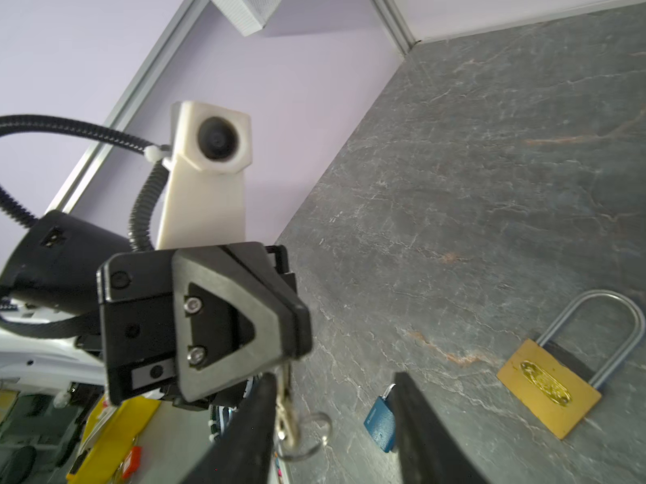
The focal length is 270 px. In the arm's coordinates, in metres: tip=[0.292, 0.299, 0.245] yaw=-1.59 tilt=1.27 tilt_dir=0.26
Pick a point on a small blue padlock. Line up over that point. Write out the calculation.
Small blue padlock: at (380, 420)
Where the gripper would land: (515, 439)
Offset right in the image ≈ -0.124 m
Offset up in the image ≈ 0.023 m
Image right, in the arm's axes = (cos(yaw), sin(yaw)) = (cos(-1.59), sin(-1.59)) = (-0.019, -1.000)
Image up, in the arm's axes = (-sin(yaw), cos(yaw)) = (1.000, -0.019)
Move = offset right × image right + offset up × image up = -0.124 × (-0.019, -1.000) + 0.023 × (1.000, -0.019) = (0.025, 0.124) m
Goal = tip + move = (0.292, 0.299) + (0.025, 0.124) = (0.317, 0.423) m
Distance to move = √(0.025² + 0.124²) = 0.126 m
Already lined up (within 0.02 m)? 0.126 ≥ 0.02, so no
